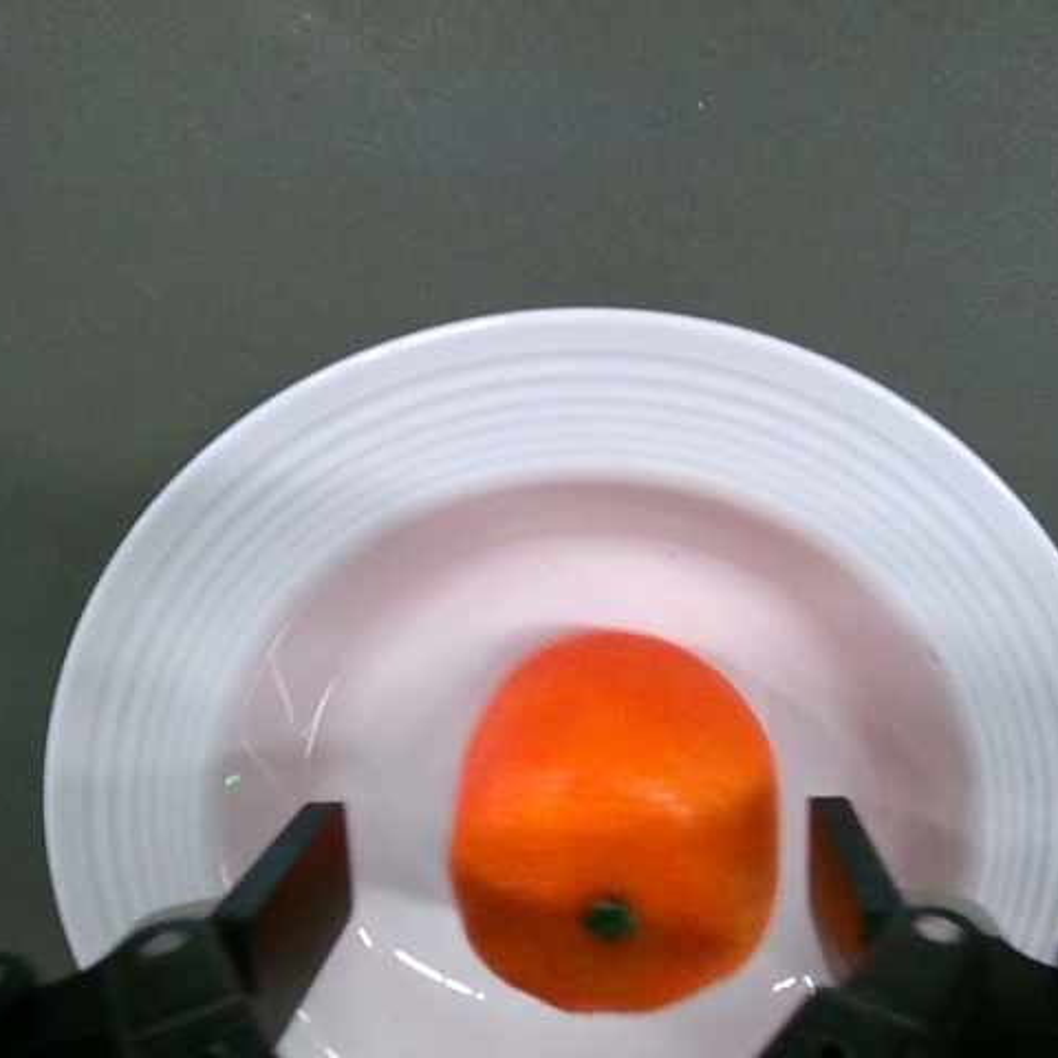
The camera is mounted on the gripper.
Quick check: width of the orange at (x=611, y=821)?
Answer:
5.5cm
What is the depth value of the orange at (x=611, y=821)?
Answer:
13.5cm
